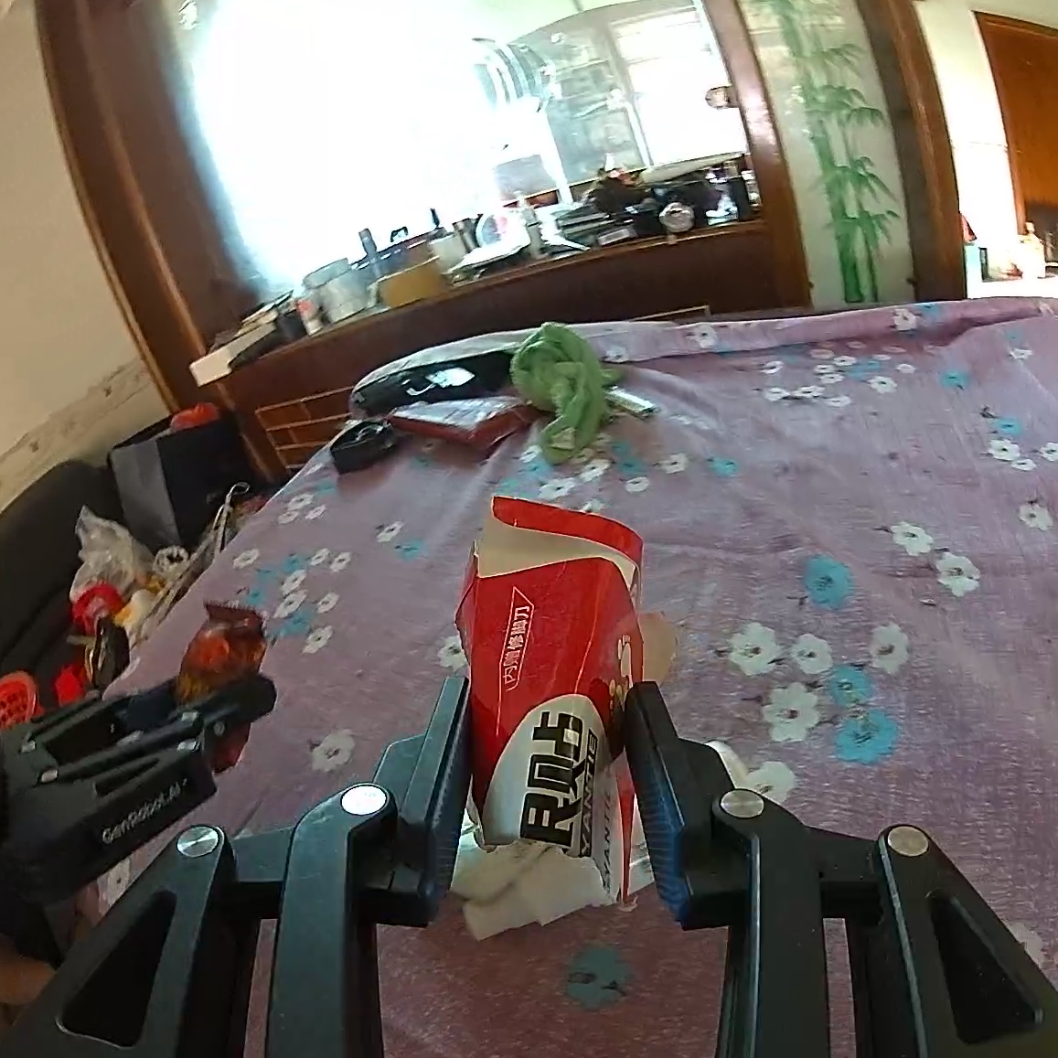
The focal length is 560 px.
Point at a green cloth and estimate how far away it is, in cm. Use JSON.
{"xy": [558, 373], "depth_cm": 43.4}
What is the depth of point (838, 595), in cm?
22.7
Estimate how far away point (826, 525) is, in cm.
26.5
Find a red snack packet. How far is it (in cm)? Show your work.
Location: (553, 583)
Opposite edges: (471, 693), (622, 703)
Apparent size = sqrt((622 - 471)^2 + (703 - 693)^2) = 151 px
Physical size ≈ 2.9 cm
Distance from the camera = focal length * physical size / apparent size = 560 * 2.9 / 151 = 10.8 cm
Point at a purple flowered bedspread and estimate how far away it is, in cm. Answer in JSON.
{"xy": [929, 563], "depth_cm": 22.2}
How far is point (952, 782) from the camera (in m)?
0.143
